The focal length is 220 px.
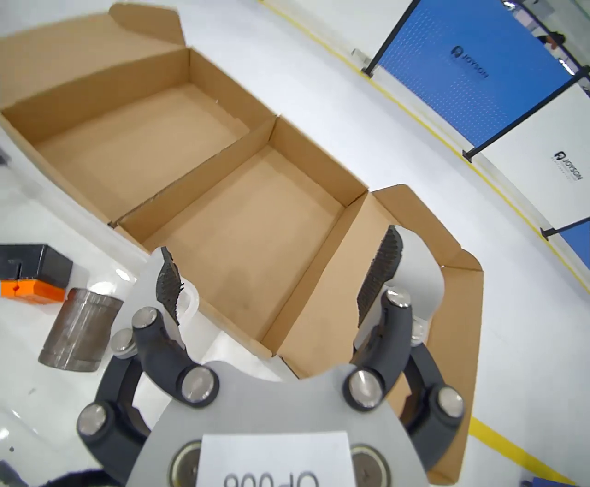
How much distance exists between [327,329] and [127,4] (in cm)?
69.0

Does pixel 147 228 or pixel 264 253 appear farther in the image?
pixel 264 253

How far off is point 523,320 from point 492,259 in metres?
0.485

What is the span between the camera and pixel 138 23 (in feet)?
1.303

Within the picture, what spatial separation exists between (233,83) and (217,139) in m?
0.105

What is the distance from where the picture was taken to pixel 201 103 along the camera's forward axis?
417 millimetres

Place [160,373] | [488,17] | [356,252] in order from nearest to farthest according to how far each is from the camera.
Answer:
[160,373] → [356,252] → [488,17]

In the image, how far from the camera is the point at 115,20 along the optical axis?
0.420 m

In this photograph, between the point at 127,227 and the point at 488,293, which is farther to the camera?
the point at 488,293

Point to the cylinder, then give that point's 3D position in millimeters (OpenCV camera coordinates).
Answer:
(81, 330), at (-189, 88, 192)

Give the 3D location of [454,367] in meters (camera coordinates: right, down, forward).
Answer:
(0.230, 0.182, 0.285)

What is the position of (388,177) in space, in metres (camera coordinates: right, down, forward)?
(0.689, -0.394, 1.483)

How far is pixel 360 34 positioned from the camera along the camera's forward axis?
6.135 ft

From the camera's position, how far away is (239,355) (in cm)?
27.2

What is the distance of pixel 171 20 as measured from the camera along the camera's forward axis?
36.1cm

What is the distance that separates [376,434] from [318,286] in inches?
8.90

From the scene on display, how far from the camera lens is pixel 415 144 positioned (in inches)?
70.15

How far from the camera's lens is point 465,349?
29.4 cm
